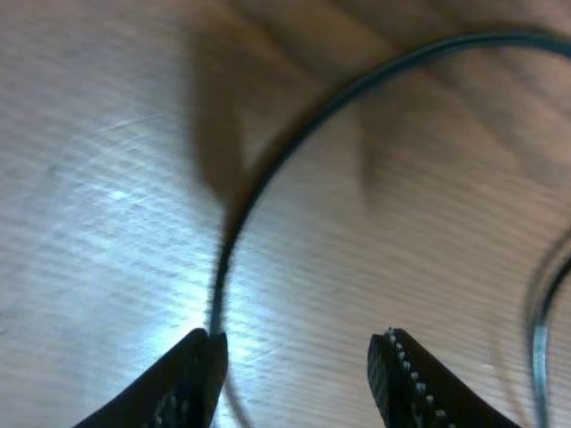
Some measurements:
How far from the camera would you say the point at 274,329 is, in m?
0.144m.
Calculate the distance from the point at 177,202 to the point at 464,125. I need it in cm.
9.6cm.
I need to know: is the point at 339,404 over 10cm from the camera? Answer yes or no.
Yes.
